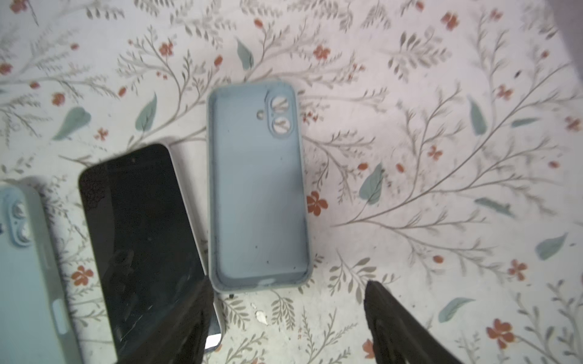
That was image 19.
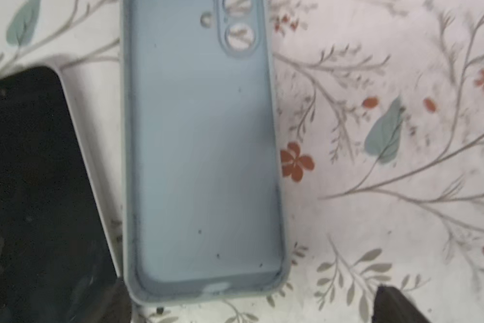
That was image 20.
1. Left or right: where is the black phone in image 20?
left
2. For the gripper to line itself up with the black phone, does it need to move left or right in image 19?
left
